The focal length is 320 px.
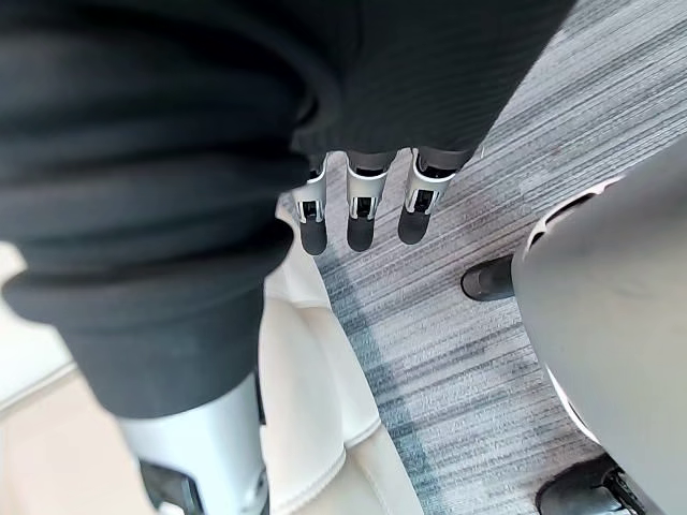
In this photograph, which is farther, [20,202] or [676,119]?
[676,119]

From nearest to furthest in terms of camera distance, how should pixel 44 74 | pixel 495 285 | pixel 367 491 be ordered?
pixel 44 74 < pixel 367 491 < pixel 495 285

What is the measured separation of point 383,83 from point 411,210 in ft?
0.317

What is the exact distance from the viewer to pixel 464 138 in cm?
9.3

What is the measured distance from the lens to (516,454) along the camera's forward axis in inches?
20.84

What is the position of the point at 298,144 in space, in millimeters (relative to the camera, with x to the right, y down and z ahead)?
(-8, -28, 72)

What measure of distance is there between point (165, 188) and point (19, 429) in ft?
1.438

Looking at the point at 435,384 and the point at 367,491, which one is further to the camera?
the point at 435,384

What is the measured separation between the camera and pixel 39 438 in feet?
1.019

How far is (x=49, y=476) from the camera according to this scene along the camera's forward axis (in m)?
0.303

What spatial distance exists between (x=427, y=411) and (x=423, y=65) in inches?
23.88

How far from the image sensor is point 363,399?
0.465 metres

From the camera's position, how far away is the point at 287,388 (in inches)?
12.42

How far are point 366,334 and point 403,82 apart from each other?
1.885 ft

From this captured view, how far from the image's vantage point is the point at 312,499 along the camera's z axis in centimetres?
28.2

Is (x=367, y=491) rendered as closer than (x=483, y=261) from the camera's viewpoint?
Yes

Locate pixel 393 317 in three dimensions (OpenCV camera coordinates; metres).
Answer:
(0.107, 0.087, 0.603)

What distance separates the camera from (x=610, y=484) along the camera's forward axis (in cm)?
46.5

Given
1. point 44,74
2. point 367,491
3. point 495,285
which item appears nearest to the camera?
point 44,74

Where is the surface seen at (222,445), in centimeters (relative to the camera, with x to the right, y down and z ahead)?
(-2.3, 3.5, 6.5)

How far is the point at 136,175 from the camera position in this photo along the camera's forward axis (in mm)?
43

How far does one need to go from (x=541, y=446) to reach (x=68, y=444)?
0.630 metres

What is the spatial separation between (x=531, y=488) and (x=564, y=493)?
4.6 centimetres
